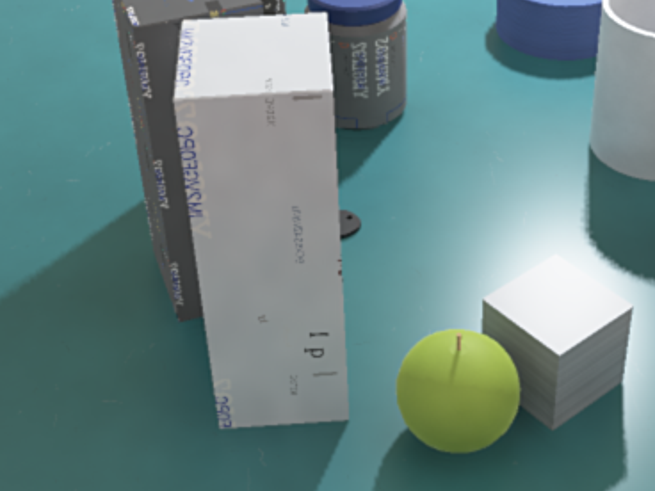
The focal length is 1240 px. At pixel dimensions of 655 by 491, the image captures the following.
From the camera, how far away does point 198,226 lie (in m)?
0.590

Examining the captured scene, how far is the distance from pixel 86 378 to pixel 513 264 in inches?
10.51

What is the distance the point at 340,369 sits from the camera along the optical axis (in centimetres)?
65.4

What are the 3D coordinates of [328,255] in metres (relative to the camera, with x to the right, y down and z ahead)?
(0.000, 0.005, 0.605)

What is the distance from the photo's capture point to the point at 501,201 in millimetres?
822

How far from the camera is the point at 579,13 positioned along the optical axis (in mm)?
929

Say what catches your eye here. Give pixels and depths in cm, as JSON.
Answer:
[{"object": "box", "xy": [266, 214], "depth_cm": 58.7}, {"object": "jar", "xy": [363, 43], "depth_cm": 84.1}]

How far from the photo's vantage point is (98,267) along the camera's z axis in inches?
31.05

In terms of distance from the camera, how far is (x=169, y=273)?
2.387 ft

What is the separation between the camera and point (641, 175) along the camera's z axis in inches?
32.78

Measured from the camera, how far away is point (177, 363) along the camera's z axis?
72.0 cm

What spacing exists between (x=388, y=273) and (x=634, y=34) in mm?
216

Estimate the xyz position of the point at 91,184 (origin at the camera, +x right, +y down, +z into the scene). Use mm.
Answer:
(-162, -42, 858)
